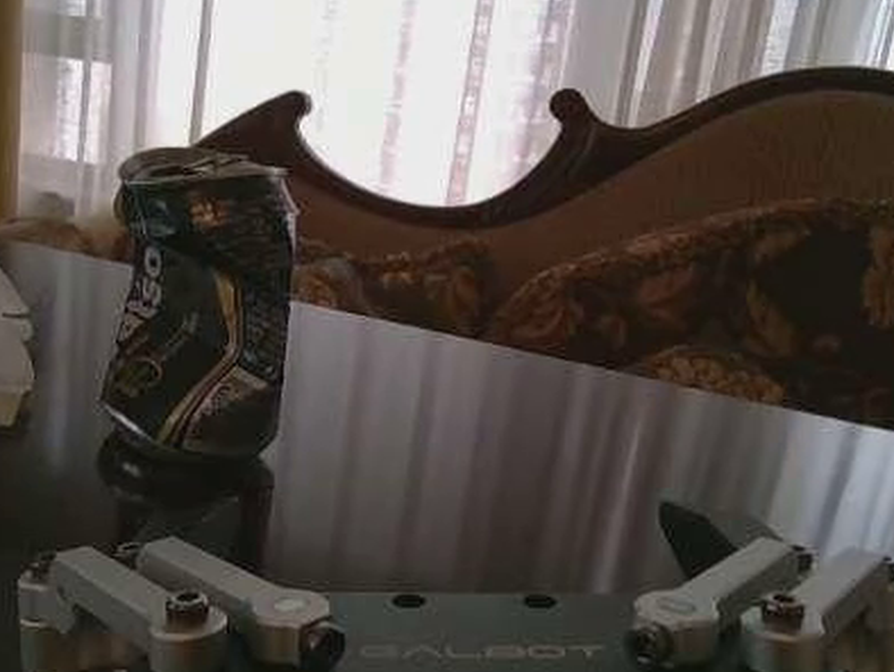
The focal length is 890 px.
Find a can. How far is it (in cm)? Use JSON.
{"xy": [196, 373], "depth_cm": 28.6}
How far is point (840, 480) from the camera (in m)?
0.37
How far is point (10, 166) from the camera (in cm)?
263.4
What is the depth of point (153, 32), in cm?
249.2
